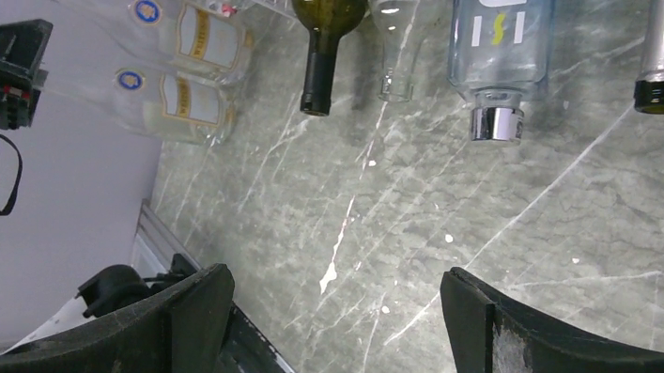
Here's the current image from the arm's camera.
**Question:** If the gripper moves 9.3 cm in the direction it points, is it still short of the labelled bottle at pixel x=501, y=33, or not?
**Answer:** Yep.

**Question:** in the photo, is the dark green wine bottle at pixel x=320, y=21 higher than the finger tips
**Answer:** Yep.

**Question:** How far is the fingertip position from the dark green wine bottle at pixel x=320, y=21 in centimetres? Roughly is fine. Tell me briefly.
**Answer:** 30 cm, roughly.

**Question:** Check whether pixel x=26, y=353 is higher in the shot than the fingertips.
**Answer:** Nope.

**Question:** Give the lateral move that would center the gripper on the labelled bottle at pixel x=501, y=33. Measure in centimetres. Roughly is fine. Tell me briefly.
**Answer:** About 9 cm to the right.

